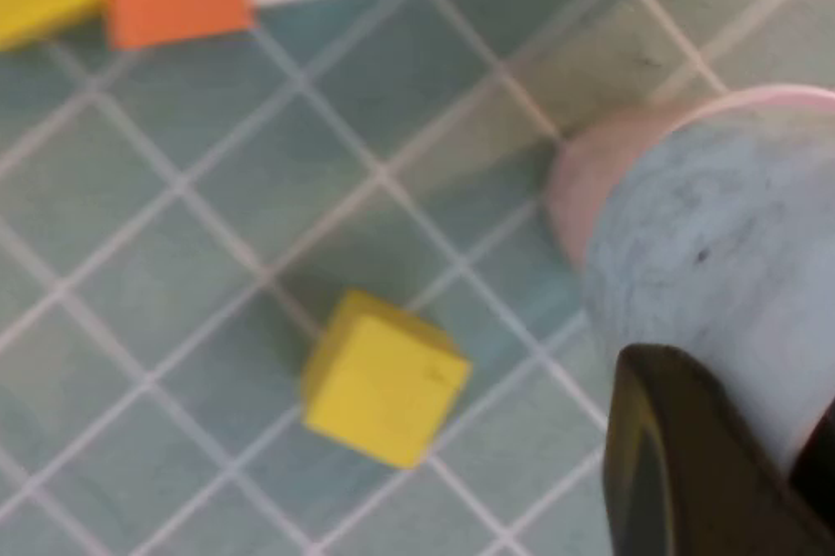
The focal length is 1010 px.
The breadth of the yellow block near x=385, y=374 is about 4.2 cm.
